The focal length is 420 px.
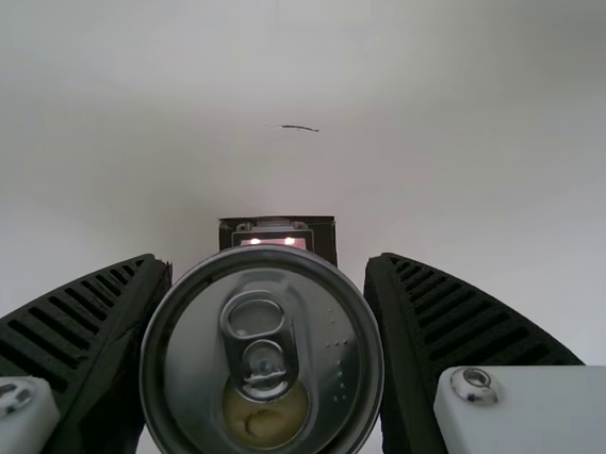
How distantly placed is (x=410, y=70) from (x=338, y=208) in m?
0.10

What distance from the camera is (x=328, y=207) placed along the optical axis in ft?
0.85

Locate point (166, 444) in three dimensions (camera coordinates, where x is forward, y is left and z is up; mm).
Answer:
(89, 30, -47)

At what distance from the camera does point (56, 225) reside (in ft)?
0.78

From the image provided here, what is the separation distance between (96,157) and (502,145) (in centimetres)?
25.8

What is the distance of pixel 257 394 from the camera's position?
0.300 ft

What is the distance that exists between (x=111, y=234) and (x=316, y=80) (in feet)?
0.52

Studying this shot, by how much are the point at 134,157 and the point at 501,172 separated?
23.4 centimetres

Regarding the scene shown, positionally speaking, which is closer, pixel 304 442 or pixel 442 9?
pixel 304 442

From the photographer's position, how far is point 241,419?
0.09 meters

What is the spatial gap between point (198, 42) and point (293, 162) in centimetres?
9.6

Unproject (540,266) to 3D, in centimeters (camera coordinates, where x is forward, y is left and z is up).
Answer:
(27.4, -15.6, -2.6)

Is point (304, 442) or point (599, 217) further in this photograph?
point (599, 217)

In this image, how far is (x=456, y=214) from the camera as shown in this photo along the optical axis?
26.9 centimetres

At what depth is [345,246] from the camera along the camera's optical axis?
25.8 centimetres

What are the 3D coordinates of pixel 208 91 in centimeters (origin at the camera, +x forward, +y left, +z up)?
(25.6, 5.9, 8.4)

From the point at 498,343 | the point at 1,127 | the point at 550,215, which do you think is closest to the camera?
the point at 498,343

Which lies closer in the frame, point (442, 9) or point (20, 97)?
point (20, 97)

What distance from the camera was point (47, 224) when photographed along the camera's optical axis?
23.6cm

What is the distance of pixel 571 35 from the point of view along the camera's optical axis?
0.959 ft

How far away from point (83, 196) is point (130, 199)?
0.03 m

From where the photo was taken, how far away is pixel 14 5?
245 mm

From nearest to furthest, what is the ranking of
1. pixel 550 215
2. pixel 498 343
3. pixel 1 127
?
pixel 498 343 < pixel 1 127 < pixel 550 215
